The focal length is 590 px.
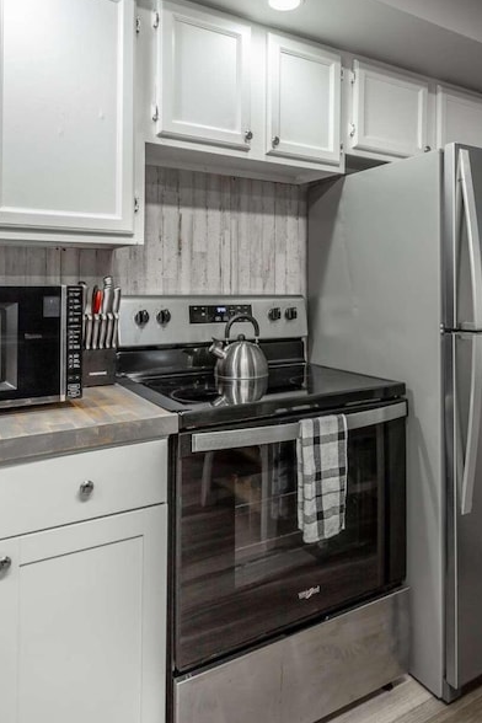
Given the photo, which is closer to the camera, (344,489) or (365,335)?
(344,489)

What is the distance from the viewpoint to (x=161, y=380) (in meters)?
2.09

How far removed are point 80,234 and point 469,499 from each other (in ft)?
4.61

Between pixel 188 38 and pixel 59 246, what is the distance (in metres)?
0.78

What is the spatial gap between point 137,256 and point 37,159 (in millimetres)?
578

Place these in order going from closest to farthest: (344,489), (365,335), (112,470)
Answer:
1. (112,470)
2. (344,489)
3. (365,335)

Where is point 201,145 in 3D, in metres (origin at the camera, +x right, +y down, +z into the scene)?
(-0.13, -0.69, 1.82)

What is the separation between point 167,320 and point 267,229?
58 centimetres

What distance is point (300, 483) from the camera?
1.73 m

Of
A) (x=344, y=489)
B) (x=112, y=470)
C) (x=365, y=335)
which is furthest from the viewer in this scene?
(x=365, y=335)

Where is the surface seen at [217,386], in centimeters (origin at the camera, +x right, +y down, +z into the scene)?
(-7, 7, 197)

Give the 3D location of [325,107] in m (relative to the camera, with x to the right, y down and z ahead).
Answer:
(0.30, -0.92, 2.02)

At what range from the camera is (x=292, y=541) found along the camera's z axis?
176 centimetres

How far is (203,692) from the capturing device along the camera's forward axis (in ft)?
5.43

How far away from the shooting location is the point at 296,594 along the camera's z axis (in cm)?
178

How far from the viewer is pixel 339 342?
7.43 ft

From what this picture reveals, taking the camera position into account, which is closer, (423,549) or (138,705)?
(138,705)

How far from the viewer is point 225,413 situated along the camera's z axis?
1.59m

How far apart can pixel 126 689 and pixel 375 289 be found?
53.3 inches

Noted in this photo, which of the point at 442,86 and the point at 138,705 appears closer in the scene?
the point at 138,705

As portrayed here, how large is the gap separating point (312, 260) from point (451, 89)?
96cm

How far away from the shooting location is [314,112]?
6.56 feet

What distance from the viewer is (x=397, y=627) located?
2012mm
